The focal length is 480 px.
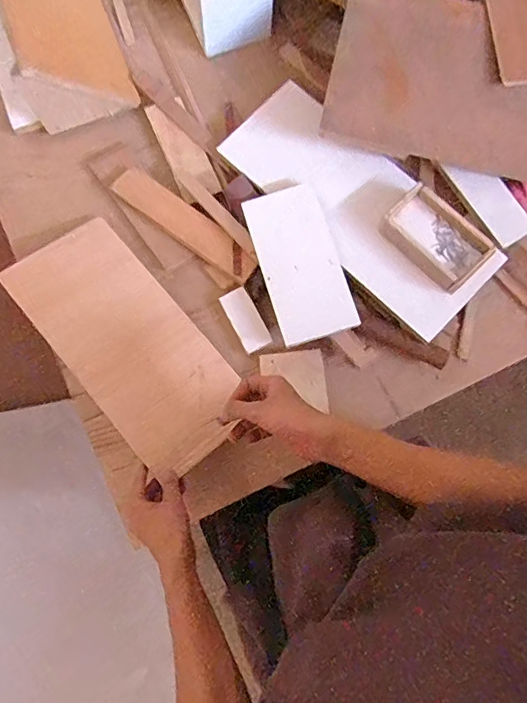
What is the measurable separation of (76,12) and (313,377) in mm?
721

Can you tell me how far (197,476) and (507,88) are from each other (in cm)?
68.4

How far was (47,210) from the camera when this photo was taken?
75.5 centimetres

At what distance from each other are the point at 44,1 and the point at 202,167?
38.4 cm

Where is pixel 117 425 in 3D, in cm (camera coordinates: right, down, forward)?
(-20.0, 10.1, 66.3)

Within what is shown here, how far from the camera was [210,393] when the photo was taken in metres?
0.689

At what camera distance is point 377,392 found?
70.4 centimetres

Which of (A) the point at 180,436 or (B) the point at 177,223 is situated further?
(B) the point at 177,223

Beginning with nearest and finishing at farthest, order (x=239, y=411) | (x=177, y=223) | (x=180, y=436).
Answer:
(x=239, y=411) → (x=180, y=436) → (x=177, y=223)

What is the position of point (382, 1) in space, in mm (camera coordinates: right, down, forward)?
(170, -500, 690)

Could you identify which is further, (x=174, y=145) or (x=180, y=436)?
(x=174, y=145)

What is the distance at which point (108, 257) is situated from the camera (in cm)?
72.6

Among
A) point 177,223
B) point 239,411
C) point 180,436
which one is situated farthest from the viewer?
point 177,223

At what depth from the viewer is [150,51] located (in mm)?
810

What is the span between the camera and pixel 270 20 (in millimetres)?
767

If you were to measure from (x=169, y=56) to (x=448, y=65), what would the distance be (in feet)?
1.468

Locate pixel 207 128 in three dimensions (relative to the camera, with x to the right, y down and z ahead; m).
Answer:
(-0.090, -0.360, 0.780)

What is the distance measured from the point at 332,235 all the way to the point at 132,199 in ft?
1.041

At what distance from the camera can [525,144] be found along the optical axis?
0.710 metres

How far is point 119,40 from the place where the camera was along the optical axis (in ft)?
2.654

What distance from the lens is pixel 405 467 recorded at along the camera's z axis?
47.0 centimetres

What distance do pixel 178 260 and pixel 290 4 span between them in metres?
0.422

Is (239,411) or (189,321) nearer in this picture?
(239,411)
